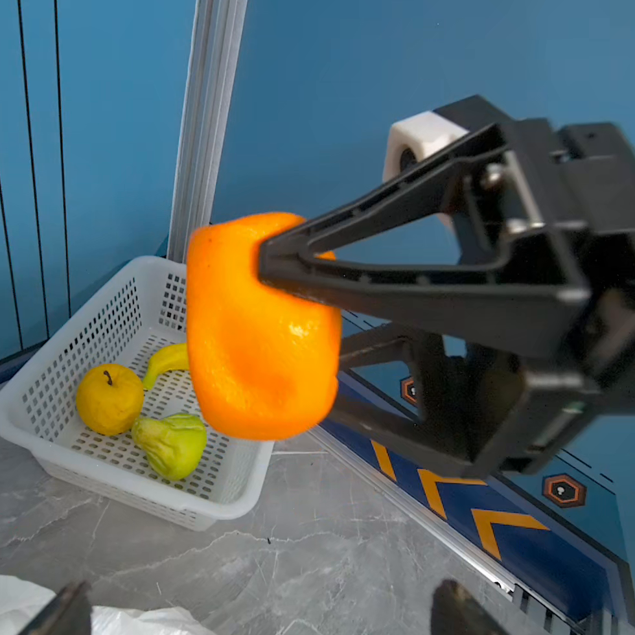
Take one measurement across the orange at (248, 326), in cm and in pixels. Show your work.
Real span ≈ 4.6 cm
Opposite edges: (186, 326), (341, 326)
Span in pixels = 341 − 186 = 155 px
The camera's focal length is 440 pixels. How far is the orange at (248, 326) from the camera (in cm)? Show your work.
Distance from the camera = focal length × real span ÷ span in pixels = 440 × 4.6 ÷ 155 = 13.1 cm
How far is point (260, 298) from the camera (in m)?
0.127
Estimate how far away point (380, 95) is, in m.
0.473
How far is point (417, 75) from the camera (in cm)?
44.5
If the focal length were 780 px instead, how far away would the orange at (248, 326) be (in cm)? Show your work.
Distance from the camera = focal length × real span ÷ span in pixels = 780 × 4.6 ÷ 155 = 23.1 cm
